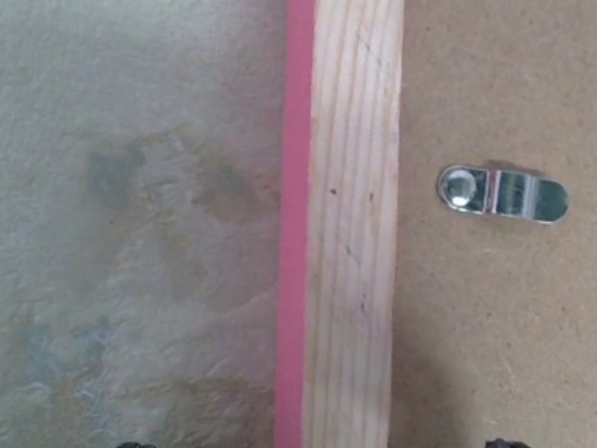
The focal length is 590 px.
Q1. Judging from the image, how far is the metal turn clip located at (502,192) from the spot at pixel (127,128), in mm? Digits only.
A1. 66

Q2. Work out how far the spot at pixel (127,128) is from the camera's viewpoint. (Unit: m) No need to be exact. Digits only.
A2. 0.10

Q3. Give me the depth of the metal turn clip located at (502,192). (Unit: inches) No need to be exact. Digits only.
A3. 4

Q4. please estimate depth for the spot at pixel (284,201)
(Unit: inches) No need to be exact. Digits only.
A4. 4

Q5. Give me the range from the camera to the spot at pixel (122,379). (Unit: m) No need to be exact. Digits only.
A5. 0.10

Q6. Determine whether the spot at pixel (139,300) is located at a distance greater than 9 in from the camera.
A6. No.

